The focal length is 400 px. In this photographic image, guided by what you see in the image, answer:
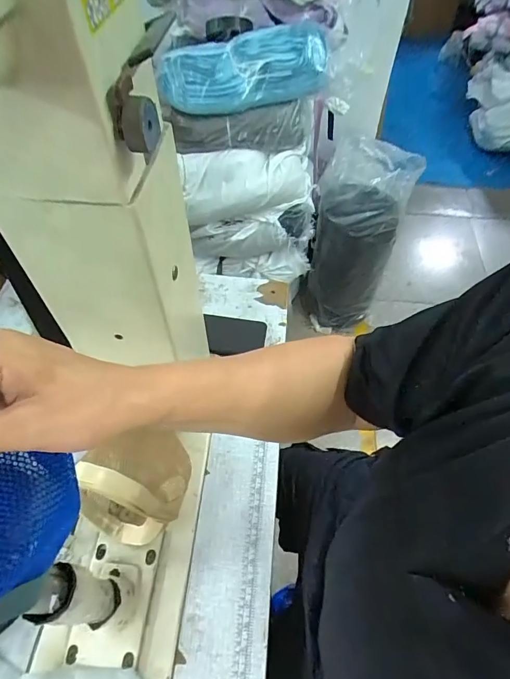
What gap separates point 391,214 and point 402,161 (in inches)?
5.65

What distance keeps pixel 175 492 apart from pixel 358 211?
0.992m

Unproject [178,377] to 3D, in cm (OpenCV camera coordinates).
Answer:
(-5.2, 2.6, 27.6)

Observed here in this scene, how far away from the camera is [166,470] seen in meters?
0.586

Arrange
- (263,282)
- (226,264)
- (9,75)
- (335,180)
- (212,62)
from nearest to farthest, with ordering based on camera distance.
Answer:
(9,75)
(263,282)
(212,62)
(335,180)
(226,264)

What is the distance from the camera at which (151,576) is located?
1.807ft

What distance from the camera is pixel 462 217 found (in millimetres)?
2101

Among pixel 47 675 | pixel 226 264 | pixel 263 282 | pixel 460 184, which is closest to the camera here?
pixel 47 675

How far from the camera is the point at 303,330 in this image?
171.0 centimetres

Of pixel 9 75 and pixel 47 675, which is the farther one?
pixel 47 675

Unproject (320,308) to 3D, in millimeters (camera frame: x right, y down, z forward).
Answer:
(262, -126, 1625)

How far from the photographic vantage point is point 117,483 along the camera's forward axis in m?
0.494

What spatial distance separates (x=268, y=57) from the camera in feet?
3.086

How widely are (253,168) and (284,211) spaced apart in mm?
179

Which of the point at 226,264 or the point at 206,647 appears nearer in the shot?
the point at 206,647

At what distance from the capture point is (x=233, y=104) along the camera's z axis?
3.479 feet

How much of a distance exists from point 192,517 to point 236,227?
38.39 inches

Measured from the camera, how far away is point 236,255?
1.386 meters

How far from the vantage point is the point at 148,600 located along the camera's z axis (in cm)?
53.6

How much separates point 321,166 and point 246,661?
1.575m

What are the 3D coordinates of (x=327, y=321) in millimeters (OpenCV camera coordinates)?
(301, -75, 1681)

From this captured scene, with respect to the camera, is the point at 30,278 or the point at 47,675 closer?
the point at 30,278

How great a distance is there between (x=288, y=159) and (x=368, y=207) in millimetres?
276
